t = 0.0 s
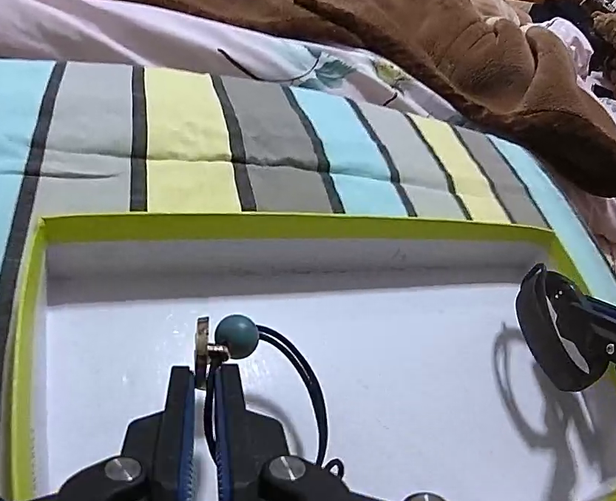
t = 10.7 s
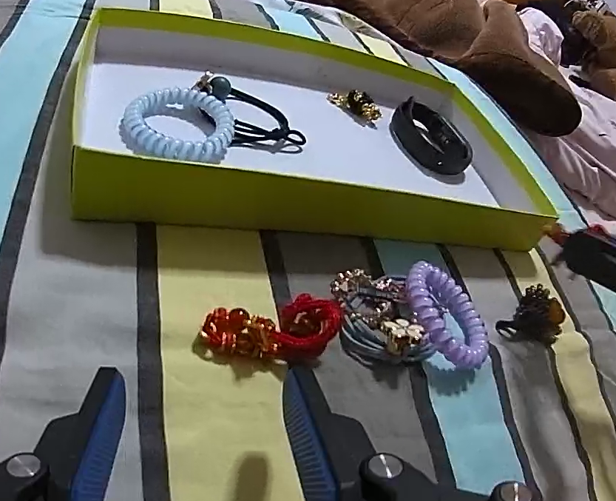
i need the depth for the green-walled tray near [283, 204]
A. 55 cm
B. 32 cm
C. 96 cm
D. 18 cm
D. 18 cm
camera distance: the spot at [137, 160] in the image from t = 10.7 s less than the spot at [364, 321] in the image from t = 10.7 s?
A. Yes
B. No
A. Yes
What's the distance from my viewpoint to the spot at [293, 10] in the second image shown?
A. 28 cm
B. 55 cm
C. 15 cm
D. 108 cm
B. 55 cm
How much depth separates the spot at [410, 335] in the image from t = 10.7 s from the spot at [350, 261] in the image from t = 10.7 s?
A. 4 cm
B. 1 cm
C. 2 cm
A. 4 cm
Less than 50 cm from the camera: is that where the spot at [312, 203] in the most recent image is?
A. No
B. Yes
B. Yes
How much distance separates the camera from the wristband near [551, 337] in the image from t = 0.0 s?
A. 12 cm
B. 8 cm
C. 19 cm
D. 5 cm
C. 19 cm
